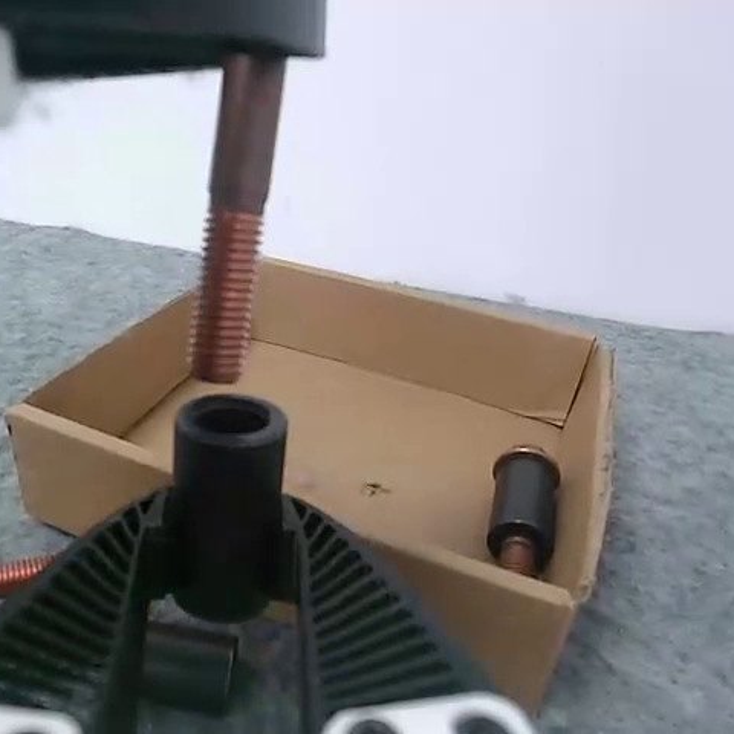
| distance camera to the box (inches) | 5.9 |
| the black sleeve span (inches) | 1.5 |
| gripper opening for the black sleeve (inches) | 0.7 |
